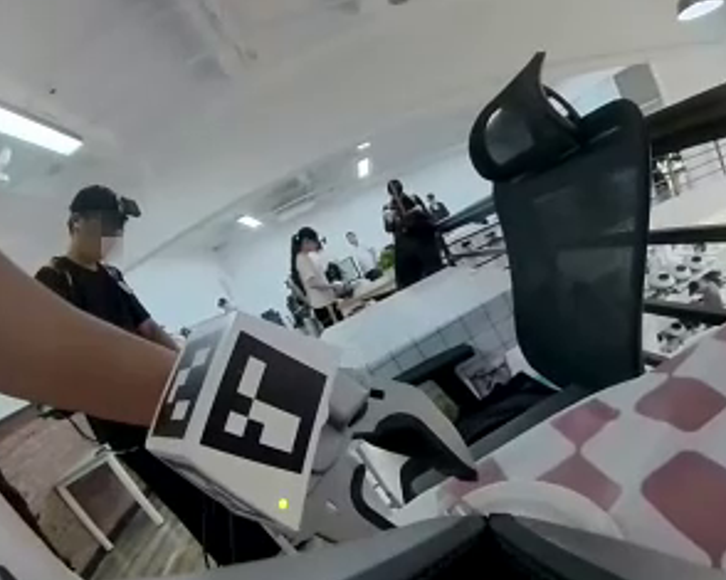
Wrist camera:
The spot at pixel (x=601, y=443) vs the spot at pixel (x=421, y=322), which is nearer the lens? For the spot at pixel (x=601, y=443) versus the spot at pixel (x=421, y=322), closer to the camera is the spot at pixel (x=601, y=443).
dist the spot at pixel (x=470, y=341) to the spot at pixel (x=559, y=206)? The actual distance between the spot at pixel (x=470, y=341) and the spot at pixel (x=559, y=206) is close to 468 mm.
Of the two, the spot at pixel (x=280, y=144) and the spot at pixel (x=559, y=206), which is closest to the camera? Of the two, the spot at pixel (x=280, y=144) and the spot at pixel (x=559, y=206), the one nearest the camera is the spot at pixel (x=559, y=206).
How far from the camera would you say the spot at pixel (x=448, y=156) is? By my estimate, the spot at pixel (x=448, y=156) is 4547 mm from the camera.
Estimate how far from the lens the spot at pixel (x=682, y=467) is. The estimated depth of the spot at pixel (x=682, y=467) from the camera is 192 mm.
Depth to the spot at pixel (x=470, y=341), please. Relative to the camera, the spot at pixel (x=470, y=341) sits at a depth of 959 mm.
